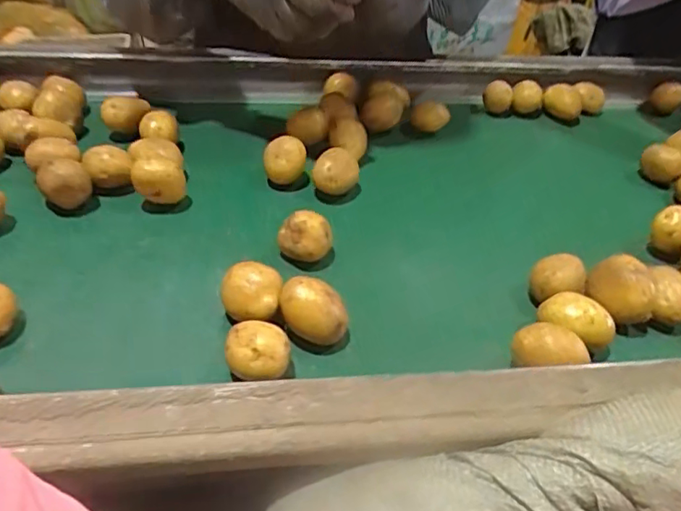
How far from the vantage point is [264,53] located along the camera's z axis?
0.734 meters

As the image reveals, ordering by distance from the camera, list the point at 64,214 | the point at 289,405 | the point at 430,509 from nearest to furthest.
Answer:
the point at 430,509
the point at 289,405
the point at 64,214

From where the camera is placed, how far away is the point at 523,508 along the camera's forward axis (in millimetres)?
298

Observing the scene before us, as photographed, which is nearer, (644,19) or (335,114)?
(335,114)

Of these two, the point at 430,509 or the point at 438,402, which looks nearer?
the point at 430,509

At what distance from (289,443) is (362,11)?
0.468 meters

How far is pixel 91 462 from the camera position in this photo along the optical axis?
0.304 m

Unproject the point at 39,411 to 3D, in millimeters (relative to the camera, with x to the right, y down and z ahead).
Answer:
(-168, 87, 317)

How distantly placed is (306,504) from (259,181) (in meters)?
0.386

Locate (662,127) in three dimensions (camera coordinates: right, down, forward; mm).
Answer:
(474, -188, 837)

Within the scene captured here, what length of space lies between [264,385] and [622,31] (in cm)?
84.6

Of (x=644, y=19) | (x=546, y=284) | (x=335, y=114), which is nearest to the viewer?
(x=546, y=284)

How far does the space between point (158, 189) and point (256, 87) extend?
10.47 inches

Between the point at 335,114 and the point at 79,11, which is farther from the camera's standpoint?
the point at 79,11

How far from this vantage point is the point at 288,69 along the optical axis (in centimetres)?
71.3

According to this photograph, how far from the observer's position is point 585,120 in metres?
0.785

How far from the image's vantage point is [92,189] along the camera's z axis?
0.555 meters

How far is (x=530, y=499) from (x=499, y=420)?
0.166ft

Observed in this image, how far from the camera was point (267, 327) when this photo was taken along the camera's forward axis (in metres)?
0.398

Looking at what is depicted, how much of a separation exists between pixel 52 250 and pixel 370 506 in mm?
374

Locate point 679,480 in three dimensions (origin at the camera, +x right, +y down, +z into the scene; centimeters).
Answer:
(17.5, 11.6, 29.3)

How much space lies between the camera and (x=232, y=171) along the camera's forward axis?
63.9 centimetres

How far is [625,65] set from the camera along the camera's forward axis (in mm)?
829
